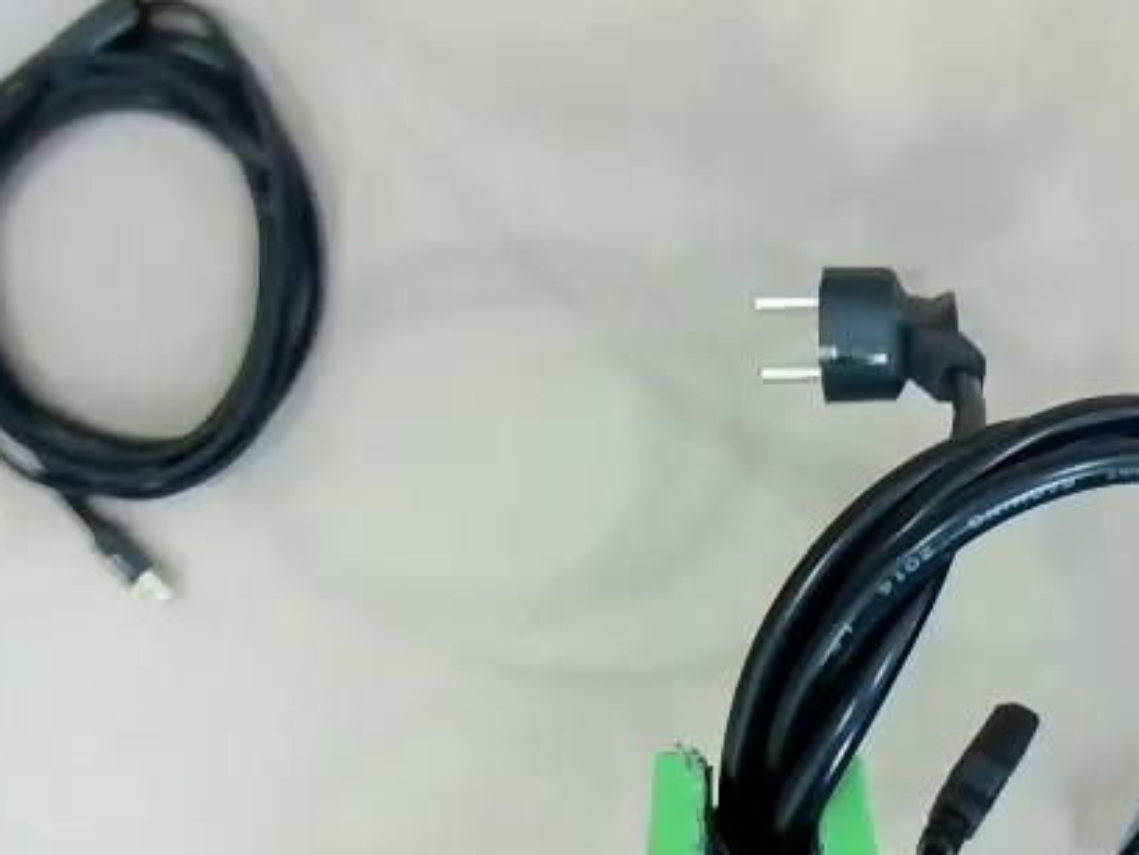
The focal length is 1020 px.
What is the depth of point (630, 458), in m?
0.308
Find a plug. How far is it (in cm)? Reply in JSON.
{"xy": [889, 338], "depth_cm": 24.1}
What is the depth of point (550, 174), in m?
0.265
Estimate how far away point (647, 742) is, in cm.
36.1
